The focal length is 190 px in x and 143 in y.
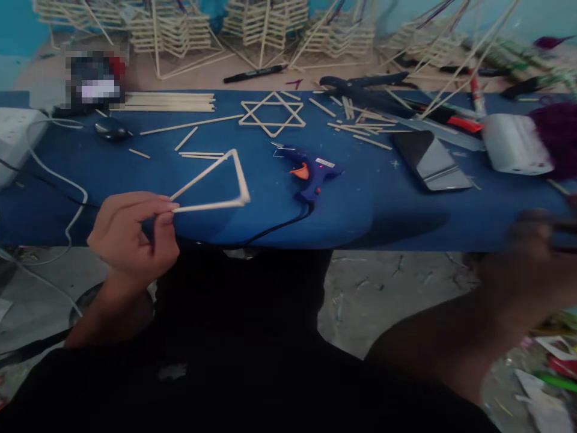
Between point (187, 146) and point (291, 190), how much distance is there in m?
0.202

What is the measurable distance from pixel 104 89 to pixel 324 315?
138.1 cm

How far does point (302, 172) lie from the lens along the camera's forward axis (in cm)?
32.0

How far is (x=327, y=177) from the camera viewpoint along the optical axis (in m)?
0.337

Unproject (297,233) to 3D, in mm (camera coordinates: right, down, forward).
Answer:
(10, 35, 326)

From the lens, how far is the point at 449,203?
397 mm

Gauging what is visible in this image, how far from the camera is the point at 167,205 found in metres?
0.149

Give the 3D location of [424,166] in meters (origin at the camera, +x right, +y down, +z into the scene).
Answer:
(0.216, -0.112, 0.417)

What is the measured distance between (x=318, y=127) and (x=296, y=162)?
4.59 inches

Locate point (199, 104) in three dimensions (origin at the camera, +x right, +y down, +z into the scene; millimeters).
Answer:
(-162, -282, 332)

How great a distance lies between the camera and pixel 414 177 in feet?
1.315

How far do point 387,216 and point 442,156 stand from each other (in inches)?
7.74

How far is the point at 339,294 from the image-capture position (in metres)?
1.174

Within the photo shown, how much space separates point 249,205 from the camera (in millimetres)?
287

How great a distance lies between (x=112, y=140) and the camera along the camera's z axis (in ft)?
0.834

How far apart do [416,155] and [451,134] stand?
0.100 m

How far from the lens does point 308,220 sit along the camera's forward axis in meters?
0.315

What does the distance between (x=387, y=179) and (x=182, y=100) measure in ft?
1.345
